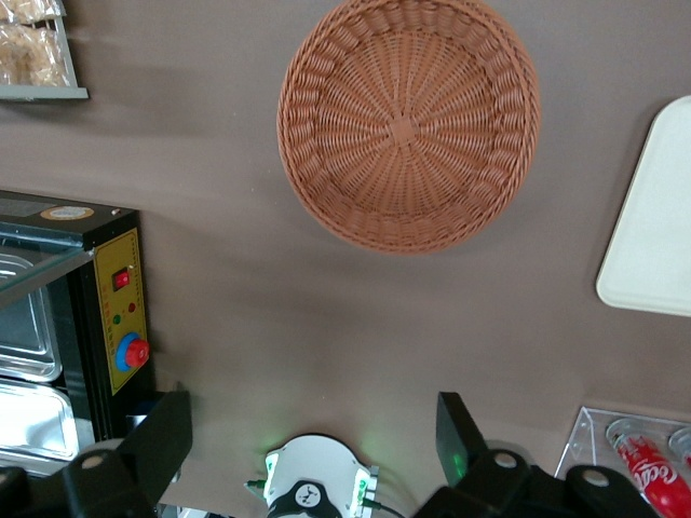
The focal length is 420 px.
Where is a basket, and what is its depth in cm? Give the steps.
Pixel: (408, 105)
Edge pixels: (278, 127), (538, 127)
Span in pixels = 538 - 278 = 260 px
Actual span ≈ 29.0 cm
Distance = focal length · actual span / span in pixels = 420 · 29.0 / 260 = 46.8 cm
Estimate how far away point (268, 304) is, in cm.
64.3
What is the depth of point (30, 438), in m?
0.645
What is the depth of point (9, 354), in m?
0.590
